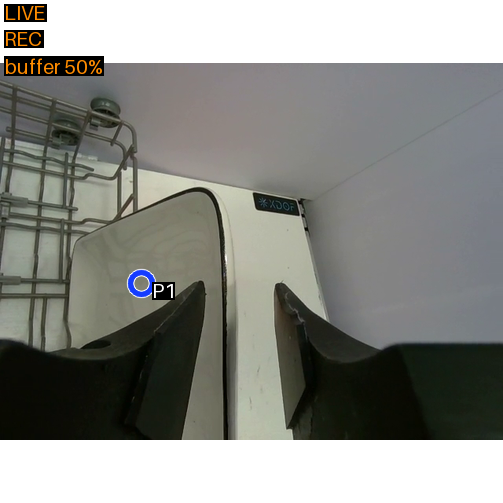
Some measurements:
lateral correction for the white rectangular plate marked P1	7 centimetres to the left.
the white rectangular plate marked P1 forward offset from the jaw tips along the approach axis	3 centimetres.
